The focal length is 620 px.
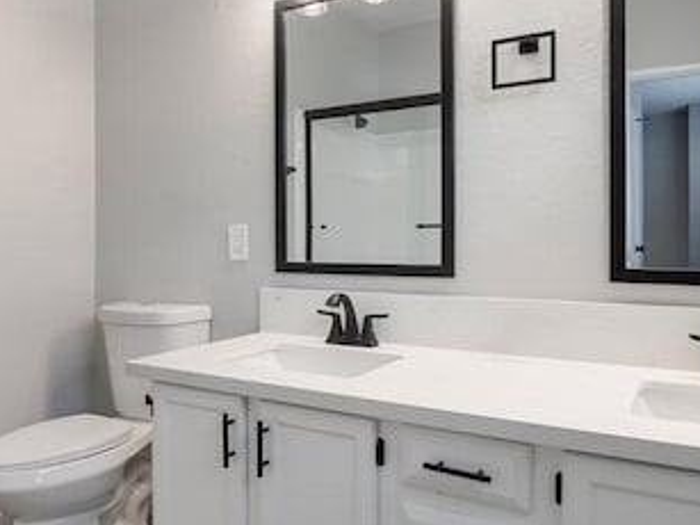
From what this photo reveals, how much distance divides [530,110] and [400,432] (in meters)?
0.92

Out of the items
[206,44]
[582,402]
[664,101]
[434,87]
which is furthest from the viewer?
[206,44]

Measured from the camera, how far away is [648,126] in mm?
1528

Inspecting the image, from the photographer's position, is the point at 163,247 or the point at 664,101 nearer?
the point at 664,101

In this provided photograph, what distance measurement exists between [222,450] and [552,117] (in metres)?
1.17

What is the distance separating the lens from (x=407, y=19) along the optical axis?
1834mm

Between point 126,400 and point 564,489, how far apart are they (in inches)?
63.5

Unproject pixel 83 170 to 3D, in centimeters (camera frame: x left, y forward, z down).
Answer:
(109, 248, -38)

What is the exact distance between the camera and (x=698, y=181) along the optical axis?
1.50 metres

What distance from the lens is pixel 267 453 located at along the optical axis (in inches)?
55.0

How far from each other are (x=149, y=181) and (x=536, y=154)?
1.45 meters

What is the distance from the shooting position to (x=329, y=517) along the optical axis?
133cm

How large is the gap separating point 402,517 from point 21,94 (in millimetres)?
2000

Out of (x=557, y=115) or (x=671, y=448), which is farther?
(x=557, y=115)

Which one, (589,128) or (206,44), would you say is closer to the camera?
(589,128)

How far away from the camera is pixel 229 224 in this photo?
7.10ft

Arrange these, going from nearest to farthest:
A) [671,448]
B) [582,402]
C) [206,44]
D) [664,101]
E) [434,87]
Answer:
[671,448]
[582,402]
[664,101]
[434,87]
[206,44]

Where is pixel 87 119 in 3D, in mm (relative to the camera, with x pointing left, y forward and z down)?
(1075, 2487, -582)

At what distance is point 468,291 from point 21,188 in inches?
65.6

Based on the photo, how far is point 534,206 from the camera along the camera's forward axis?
5.45ft

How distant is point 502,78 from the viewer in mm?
1680

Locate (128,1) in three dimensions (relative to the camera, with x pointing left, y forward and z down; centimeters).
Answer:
(87, 239, -102)

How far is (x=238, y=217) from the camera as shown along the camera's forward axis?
7.04 ft
